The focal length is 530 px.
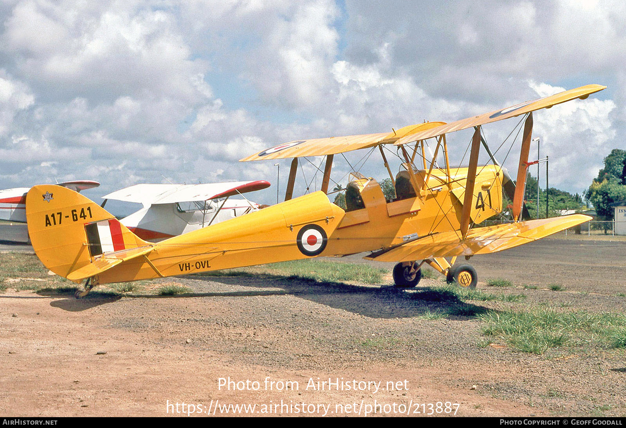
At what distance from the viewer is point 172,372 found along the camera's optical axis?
5.15m

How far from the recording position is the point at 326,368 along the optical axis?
5402mm

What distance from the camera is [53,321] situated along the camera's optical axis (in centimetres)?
772

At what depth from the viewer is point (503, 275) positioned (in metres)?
16.3

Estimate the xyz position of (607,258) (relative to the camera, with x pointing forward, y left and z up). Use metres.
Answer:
(23.17, -12.90, -1.97)

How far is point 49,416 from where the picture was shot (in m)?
3.84

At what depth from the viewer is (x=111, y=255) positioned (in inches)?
363

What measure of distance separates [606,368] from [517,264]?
16.0m

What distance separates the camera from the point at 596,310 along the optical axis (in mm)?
8727

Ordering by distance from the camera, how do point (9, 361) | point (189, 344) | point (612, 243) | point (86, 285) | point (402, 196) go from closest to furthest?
point (9, 361) → point (189, 344) → point (86, 285) → point (402, 196) → point (612, 243)

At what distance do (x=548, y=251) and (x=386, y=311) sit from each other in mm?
23243

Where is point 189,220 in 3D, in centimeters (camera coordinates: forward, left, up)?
(1658, 387, -20)

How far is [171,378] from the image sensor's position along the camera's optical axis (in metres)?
4.92

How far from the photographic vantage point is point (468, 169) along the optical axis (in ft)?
32.2

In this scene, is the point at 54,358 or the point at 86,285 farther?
the point at 86,285

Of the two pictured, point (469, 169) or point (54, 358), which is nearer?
point (54, 358)

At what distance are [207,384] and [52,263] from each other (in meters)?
5.47

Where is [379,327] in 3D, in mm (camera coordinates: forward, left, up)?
(7406, -934, -1595)

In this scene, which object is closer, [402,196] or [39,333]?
[39,333]

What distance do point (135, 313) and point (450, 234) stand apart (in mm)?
6452

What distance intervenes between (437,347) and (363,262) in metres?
16.6

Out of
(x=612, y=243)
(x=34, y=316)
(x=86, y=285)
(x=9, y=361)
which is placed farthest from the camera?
(x=612, y=243)

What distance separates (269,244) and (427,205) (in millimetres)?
3536
